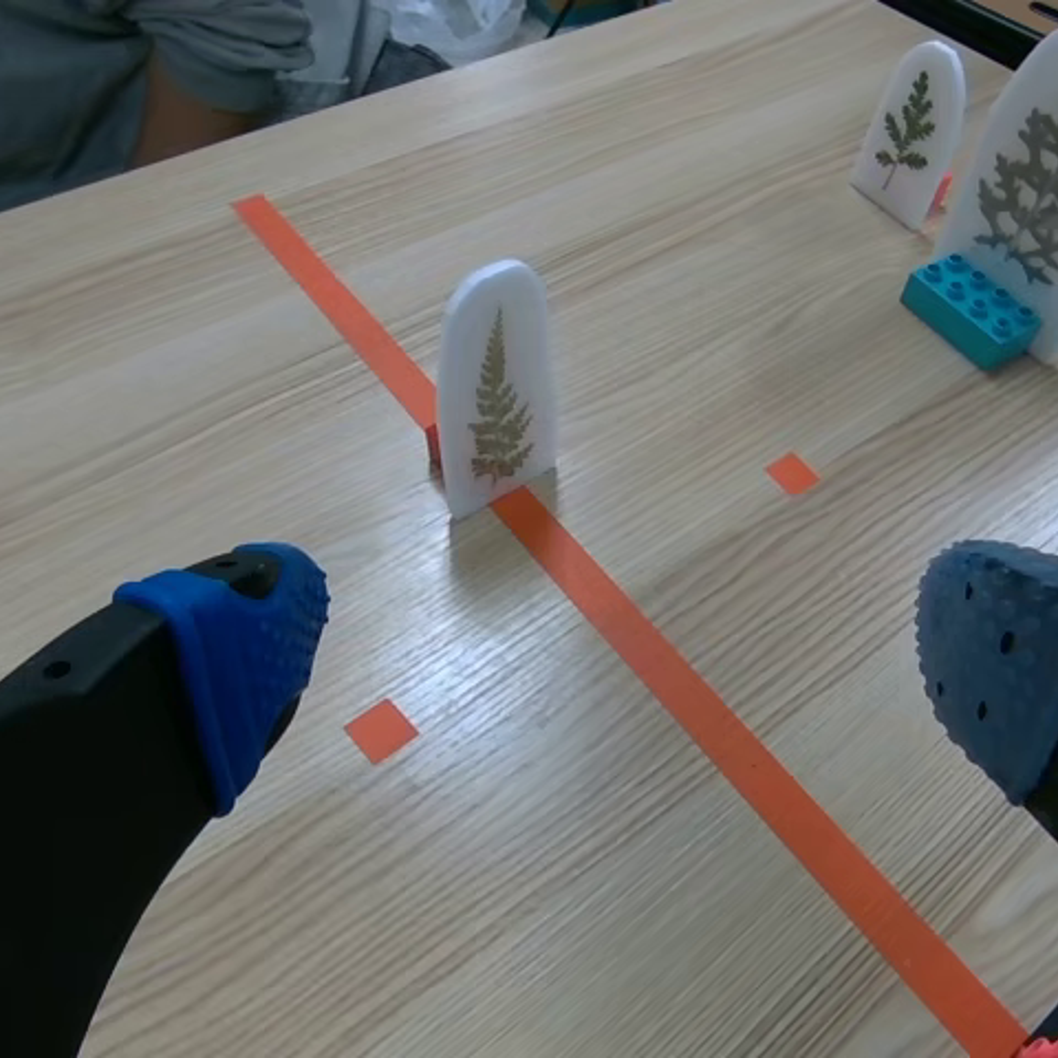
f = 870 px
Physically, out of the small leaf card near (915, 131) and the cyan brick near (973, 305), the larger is the small leaf card.
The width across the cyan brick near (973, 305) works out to 4.1cm.
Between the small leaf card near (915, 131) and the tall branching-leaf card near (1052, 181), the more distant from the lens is the small leaf card.
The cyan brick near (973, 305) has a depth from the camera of 44.4cm.
